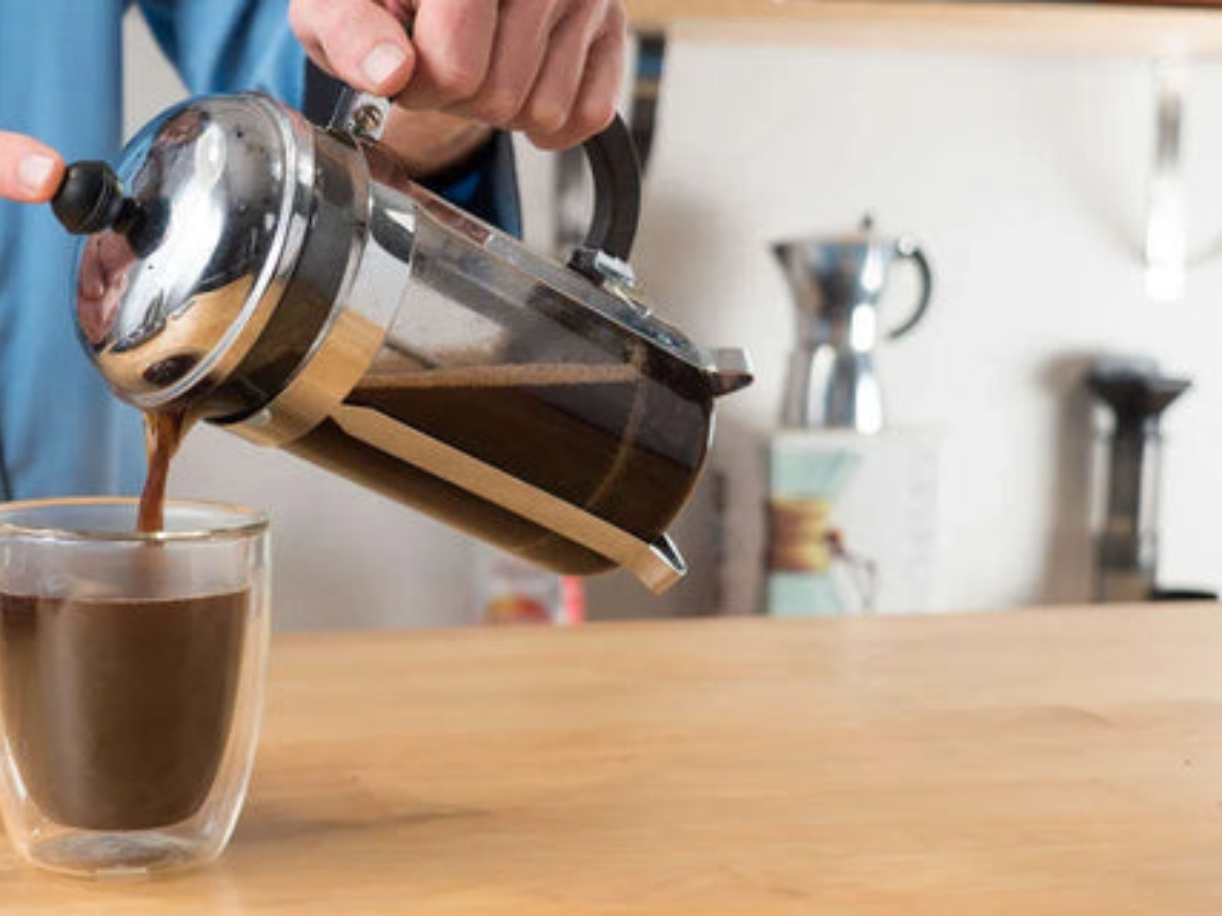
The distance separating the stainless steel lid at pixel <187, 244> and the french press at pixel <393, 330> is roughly 7.4cm.
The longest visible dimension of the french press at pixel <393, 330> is 22.2cm.
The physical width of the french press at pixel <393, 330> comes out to 14.3cm.
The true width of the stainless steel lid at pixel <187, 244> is 10.1cm.
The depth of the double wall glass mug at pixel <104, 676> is 90.9cm.
